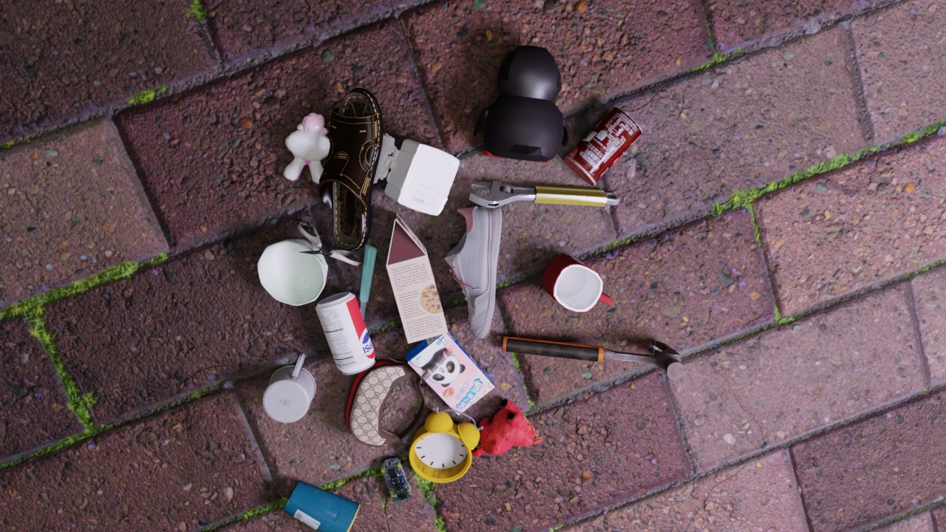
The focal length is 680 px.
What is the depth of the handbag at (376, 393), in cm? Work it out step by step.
Endpoints: (382, 359), (382, 445)
Real span ≈ 15.5 cm
Apparent span = 445 - 359 = 86 px
Distance from the camera = focal length * real span / apparent span = 680 * 15.5 / 86 = 122.6 cm
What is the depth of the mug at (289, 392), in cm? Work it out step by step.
Endpoints: (305, 354), (276, 421)
Real span ≈ 12.9 cm
Apparent span = sqrt((305 - 276)^2 + (421 - 354)^2) = 73 px
Distance from the camera = focal length * real span / apparent span = 680 * 12.9 / 73 = 120.2 cm
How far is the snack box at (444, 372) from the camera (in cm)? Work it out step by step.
Endpoints: (421, 340), (476, 401)
Real span ≈ 14.8 cm
Apparent span = sqrt((476 - 421)^2 + (401 - 340)^2) = 82 px
Distance from the camera = focal length * real span / apparent span = 680 * 14.8 / 82 = 122.7 cm
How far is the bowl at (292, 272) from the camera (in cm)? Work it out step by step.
Endpoints: (257, 271), (327, 271)
Real span ≈ 11.9 cm
Apparent span = 327 - 257 = 70 px
Distance from the camera = focal length * real span / apparent span = 680 * 11.9 / 70 = 115.6 cm
